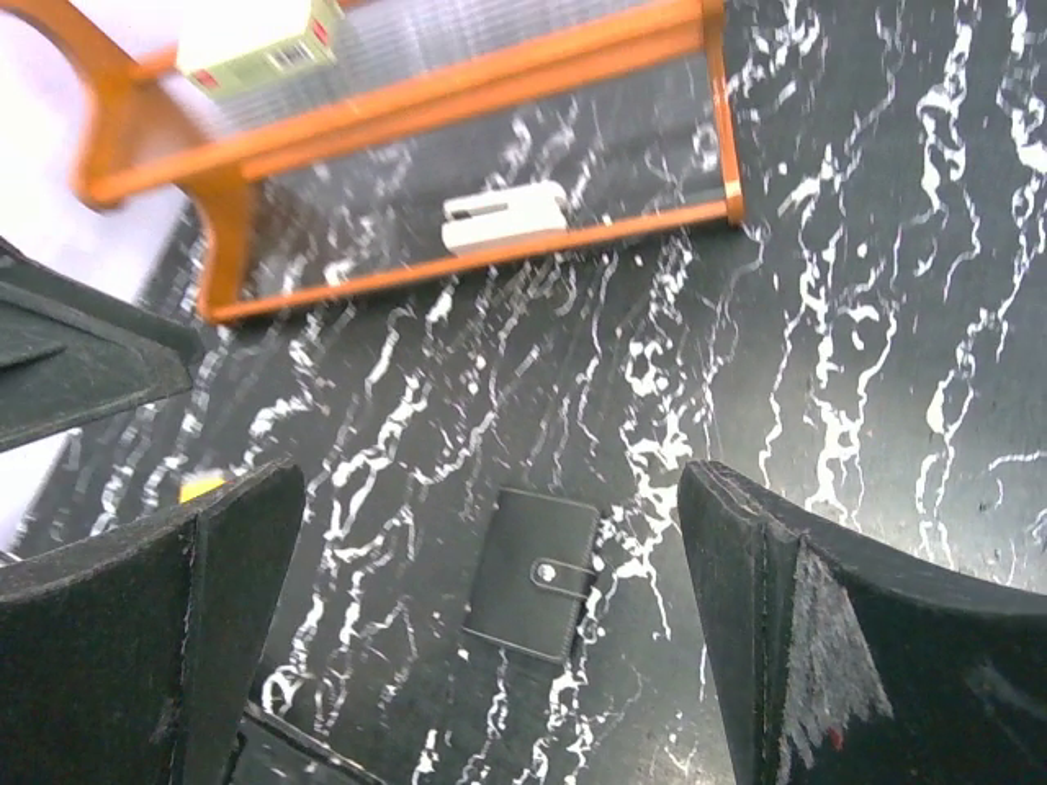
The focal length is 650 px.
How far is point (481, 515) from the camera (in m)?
0.470
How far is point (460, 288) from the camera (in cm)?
54.7
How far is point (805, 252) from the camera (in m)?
0.451
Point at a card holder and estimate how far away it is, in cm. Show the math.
Position in the image: (532, 581)
Endpoints: (514, 649), (556, 500)
Apparent span = √((556 − 514)² + (649 − 500)²) = 155 px
Physical span ≈ 10.2 cm
Depth = focal length × physical span ÷ apparent span = 650 × 10.2 ÷ 155 = 42.8 cm
